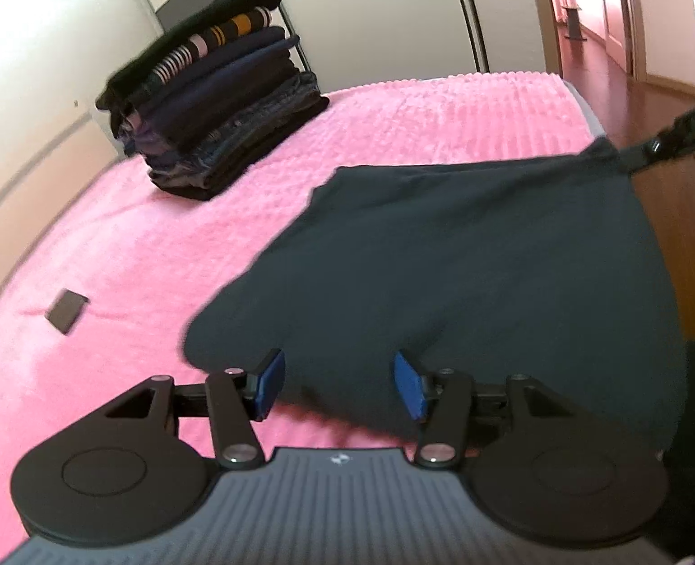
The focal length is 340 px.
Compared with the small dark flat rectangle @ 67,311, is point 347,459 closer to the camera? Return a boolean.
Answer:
True
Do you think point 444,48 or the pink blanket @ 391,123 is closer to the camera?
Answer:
The pink blanket @ 391,123.
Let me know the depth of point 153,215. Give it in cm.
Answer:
62.6 cm.
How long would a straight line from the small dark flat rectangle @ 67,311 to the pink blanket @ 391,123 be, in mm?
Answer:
723 mm.
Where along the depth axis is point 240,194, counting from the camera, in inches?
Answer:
20.6 in.
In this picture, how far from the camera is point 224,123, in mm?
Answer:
481 mm.
